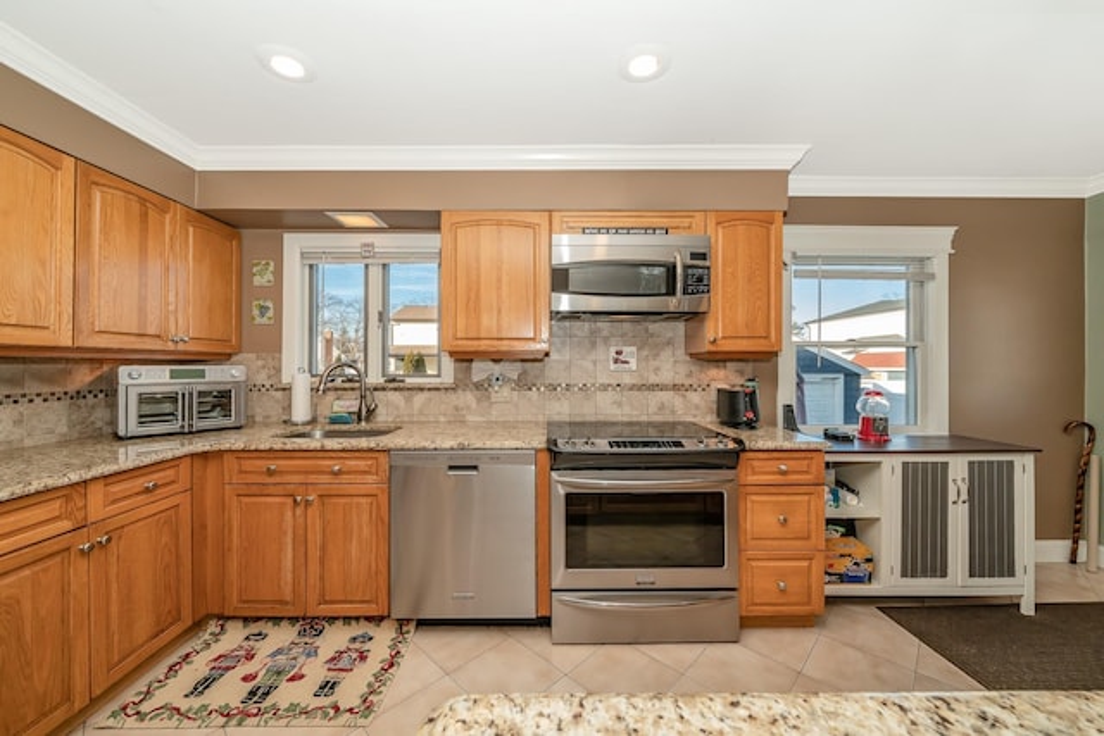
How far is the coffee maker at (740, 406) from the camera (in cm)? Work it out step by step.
Opposite edges: (749, 379), (749, 428)
True size ≈ 28.9 cm
Apparent size = 428 - 379 = 49 px
Focal length ≈ 460 px
Depth = focal length · true size / apparent size = 460 · 28.9 / 49 = 271.3 cm
